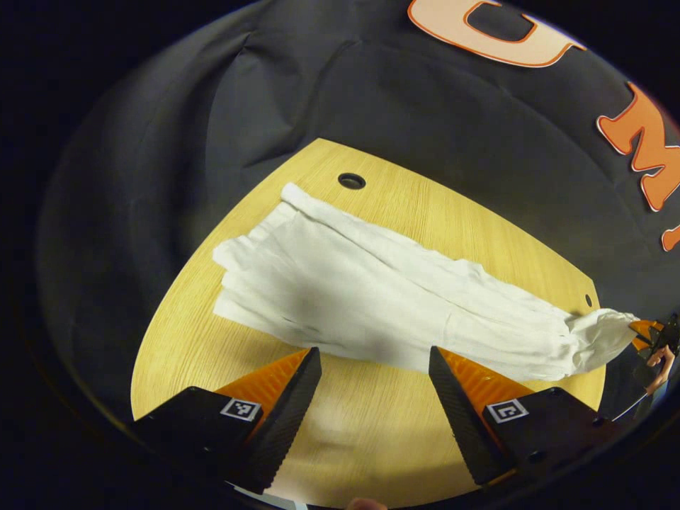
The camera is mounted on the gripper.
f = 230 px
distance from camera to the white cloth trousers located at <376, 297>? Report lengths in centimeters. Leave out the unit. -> 28.5
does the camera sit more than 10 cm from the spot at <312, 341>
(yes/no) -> Yes
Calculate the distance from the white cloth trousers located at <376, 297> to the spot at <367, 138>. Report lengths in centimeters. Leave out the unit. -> 42.5
